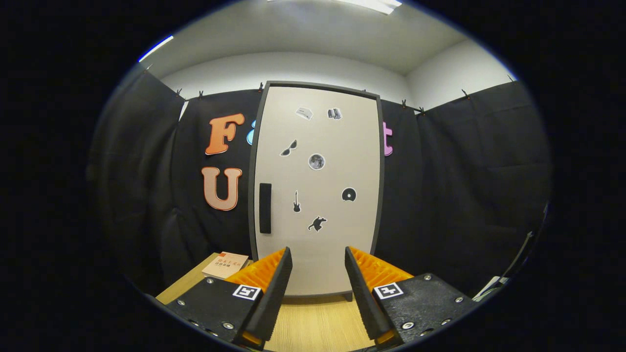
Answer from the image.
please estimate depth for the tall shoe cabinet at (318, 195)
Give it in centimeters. 42.1 cm
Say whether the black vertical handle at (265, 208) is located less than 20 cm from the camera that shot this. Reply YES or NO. NO
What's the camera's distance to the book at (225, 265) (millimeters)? 575 mm
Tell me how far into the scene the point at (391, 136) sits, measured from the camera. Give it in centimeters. 109.8 cm
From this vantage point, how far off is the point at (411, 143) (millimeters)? 1122 mm
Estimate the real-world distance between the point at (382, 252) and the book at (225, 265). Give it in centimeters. 106.3 cm
